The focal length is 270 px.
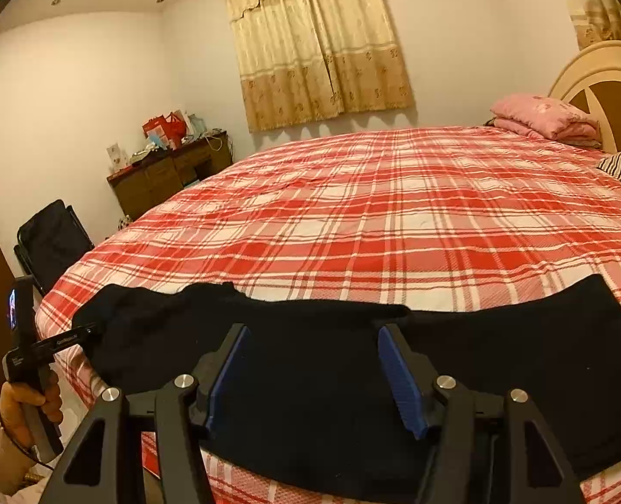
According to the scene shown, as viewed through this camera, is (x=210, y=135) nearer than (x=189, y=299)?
No

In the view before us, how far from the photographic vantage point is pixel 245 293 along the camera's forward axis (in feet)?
0.966

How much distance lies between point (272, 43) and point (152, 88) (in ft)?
4.453

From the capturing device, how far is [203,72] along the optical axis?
2199 mm

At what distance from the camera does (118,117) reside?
69.61 inches

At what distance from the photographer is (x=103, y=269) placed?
0.426 meters

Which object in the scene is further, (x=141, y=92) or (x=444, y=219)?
(x=141, y=92)

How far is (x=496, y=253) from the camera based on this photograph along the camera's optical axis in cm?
24.7

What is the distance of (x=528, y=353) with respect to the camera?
130 millimetres

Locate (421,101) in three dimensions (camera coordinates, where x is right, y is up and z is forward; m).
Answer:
(0.914, 1.257, 1.828)

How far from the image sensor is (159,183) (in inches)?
70.20

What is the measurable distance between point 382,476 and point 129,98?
3003mm

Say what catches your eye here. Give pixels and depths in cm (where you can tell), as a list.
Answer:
- wooden dresser [167, 172]: 184.4 cm
- pink folded blanket [544, 116]
- red plaid cover [397, 202]: 42.0 cm
- black chair [54, 237]
- headboard [604, 73]

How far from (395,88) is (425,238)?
2.061 m

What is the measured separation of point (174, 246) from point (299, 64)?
2.162 m

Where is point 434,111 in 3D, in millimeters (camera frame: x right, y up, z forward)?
(1029, 1178, 1831)

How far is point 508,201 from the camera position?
341 millimetres

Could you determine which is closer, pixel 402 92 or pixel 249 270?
pixel 249 270
